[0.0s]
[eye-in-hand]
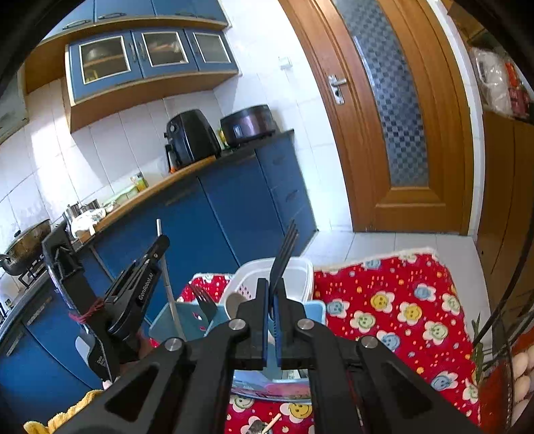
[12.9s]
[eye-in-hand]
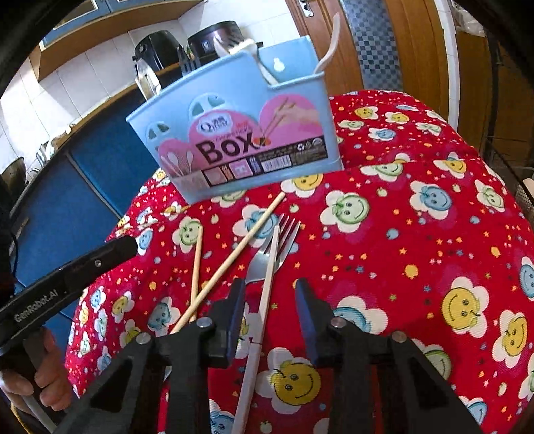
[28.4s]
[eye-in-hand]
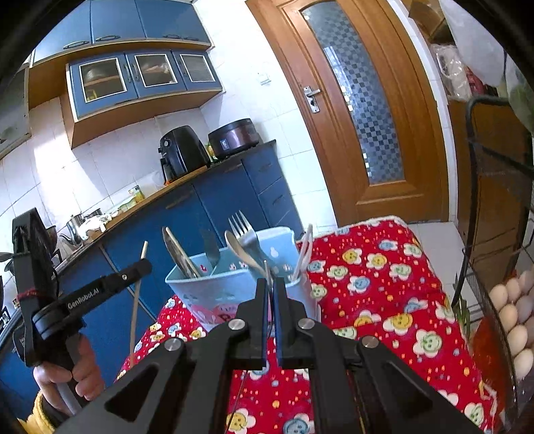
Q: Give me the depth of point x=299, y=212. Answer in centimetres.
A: 163.0 centimeters
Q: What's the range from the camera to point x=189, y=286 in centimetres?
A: 24.6 centimeters
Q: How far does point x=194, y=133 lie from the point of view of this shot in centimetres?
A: 107.7 centimeters
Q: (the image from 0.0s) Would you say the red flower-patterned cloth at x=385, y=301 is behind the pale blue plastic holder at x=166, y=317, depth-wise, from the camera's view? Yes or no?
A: Yes
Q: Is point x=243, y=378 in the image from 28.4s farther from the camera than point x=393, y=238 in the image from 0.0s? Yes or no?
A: No
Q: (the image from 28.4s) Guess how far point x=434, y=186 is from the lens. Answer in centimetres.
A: 99.1 centimeters
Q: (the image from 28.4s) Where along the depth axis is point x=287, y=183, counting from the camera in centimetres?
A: 154.4 centimeters
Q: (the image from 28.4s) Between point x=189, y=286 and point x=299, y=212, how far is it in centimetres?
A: 143.4 centimeters
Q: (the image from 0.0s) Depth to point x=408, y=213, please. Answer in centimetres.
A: 107.6 centimeters
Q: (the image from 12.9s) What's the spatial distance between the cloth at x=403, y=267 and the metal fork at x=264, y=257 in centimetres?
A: 9.9 centimeters
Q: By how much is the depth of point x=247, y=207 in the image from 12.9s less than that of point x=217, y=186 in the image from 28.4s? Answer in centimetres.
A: 78.2 centimeters
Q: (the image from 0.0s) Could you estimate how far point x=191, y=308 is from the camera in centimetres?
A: 22.1 centimeters
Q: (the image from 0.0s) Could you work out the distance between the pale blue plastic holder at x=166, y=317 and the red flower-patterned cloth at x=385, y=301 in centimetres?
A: 31.4 centimeters
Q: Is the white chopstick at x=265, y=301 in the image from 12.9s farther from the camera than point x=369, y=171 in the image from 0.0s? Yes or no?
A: No
